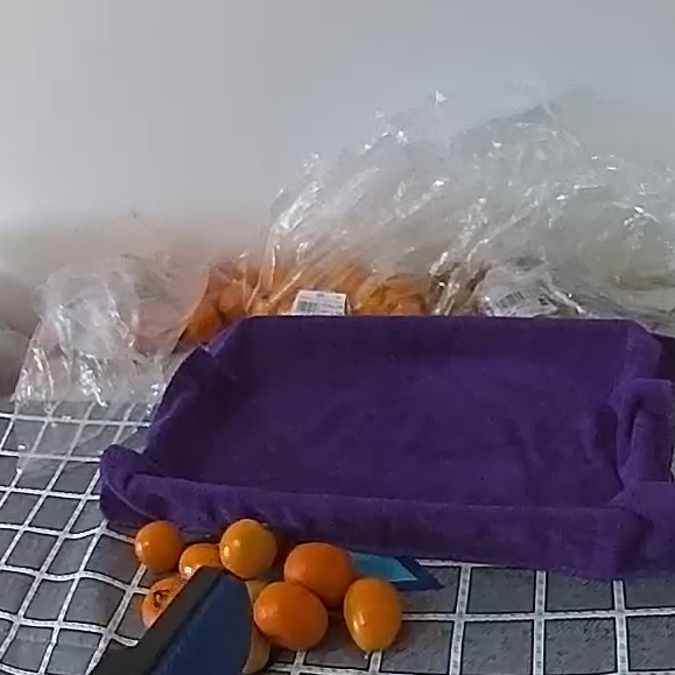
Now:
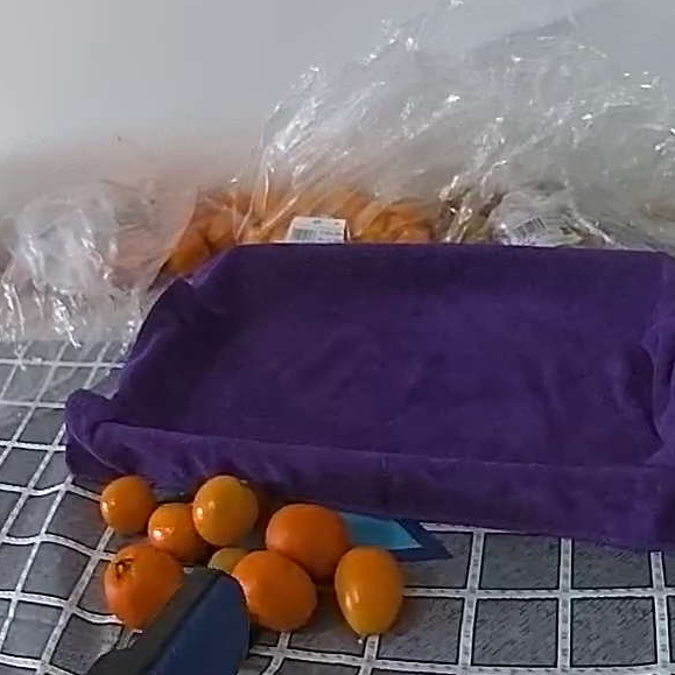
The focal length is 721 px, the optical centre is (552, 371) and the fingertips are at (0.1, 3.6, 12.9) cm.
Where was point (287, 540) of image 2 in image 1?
[303, 573]
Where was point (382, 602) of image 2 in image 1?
[384, 624]
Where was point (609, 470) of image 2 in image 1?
[577, 511]
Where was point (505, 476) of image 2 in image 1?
[487, 518]
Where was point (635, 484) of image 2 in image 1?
[598, 523]
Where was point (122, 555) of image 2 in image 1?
[157, 588]
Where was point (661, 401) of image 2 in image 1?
[624, 452]
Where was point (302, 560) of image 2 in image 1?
[316, 589]
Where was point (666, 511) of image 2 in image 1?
[625, 546]
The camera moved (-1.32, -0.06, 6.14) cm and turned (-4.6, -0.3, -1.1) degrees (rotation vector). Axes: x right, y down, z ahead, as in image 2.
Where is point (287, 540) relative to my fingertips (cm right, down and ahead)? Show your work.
Match in image 1: (303, 573)
Lens distortion: too large to triangulate
Depth ≈ 30.4 cm
Right of the camera ≈ -12.0 cm
Down from the camera ≈ 7.6 cm
From the fingertips = (right, down, depth) - fingertips = (-12.0, 7.6, 30.4) - (0.1, 3.6, 12.9) = (-12.1, 4.0, 17.5) cm
Between the fingers? no
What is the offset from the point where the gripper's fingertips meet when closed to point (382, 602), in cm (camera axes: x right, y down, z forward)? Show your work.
Match in image 1: (384, 624)
Lens distortion: too large to triangulate
Depth ≈ 29.5 cm
Right of the camera ≈ -7.3 cm
Down from the camera ≈ 10.0 cm
From the fingertips = (right, down, depth) - fingertips = (-7.3, 10.0, 29.5) - (0.1, 3.6, 12.9) = (-7.4, 6.4, 16.6) cm
Between the fingers? no
